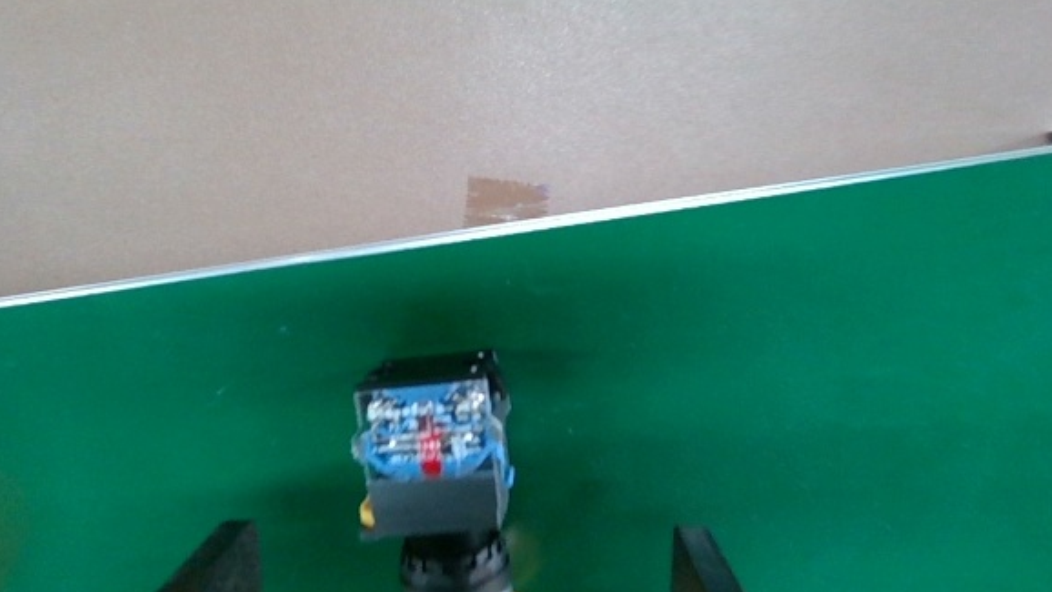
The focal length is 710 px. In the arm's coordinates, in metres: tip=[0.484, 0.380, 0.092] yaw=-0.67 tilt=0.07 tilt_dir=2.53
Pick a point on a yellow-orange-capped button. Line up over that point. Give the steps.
Yellow-orange-capped button: pixel (435, 458)
Where the gripper would land: (471, 543)
Gap right in the image ≈ -0.007 m
Gap up in the image ≈ 0.023 m
Image right, in the arm's axes = (cos(yaw), sin(yaw)) = (cos(-0.67), sin(-0.67)) = (0.784, -0.621)
Image up, in the arm's axes = (-sin(yaw), cos(yaw)) = (0.621, 0.784)
Move = gap right * image right + gap up * image up = -0.007 * (0.784, -0.621) + 0.023 * (0.621, 0.784) = (0.009, 0.022) m
Target = tip + move = (0.484, 0.380) + (0.009, 0.022) = (0.493, 0.402) m
Distance to move = sqrt(0.009^2 + 0.022^2) = 0.024 m
Lined up already (within 0.02 m)? 0.024 >= 0.02, so no
